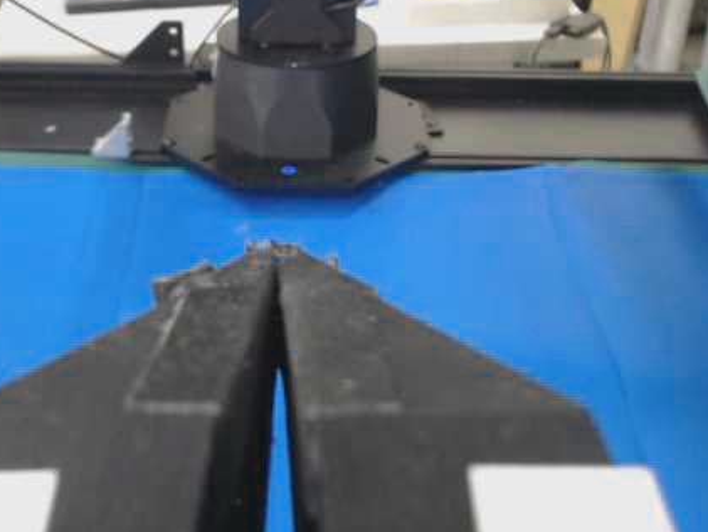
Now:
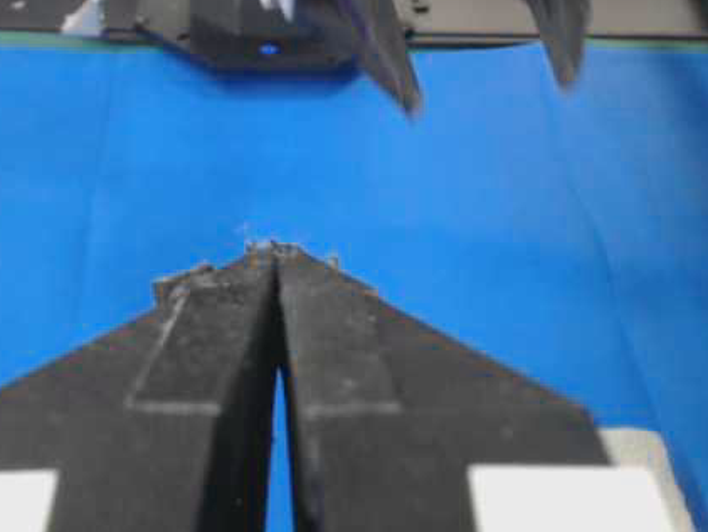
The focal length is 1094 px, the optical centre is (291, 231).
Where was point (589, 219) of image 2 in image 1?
[601, 333]
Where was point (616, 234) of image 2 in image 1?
[628, 348]
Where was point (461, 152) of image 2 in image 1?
[476, 268]
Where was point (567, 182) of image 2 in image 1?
[579, 297]
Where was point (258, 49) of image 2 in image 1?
[279, 170]
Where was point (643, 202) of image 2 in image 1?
[654, 317]
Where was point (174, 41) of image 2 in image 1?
[200, 162]
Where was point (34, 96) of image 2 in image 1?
[64, 214]
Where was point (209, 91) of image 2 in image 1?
[232, 210]
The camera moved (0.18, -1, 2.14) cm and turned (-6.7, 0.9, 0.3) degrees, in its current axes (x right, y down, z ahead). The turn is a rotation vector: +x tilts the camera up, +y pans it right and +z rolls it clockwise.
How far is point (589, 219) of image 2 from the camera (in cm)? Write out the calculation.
In image 1: (601, 333)
Lens distortion: small
With the camera's turn undone = (601, 333) rotated by (6.7, -0.9, -0.3) degrees = (582, 203)
Shift in y = 203 - 219 = -16 px
Pixels from centre = 203 - 231 = -28 px
Depth = (focal length * move down - pixels from centre * move ahead) / shift = (1094 * (-1) - (-28) * 2.14) / (-16) = (-1094 - (-59.92)) / (-16) = -1034.08 / (-16) = 64.6 cm
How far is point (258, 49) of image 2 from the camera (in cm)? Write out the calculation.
In image 1: (279, 170)
Lens distortion: small
With the camera's turn undone = (279, 170) rotated by (6.7, -0.9, -0.3) degrees = (261, 40)
Shift in y = 40 - 49 = -9 px, too small to triangulate
Depth by eye: about 76.4 cm
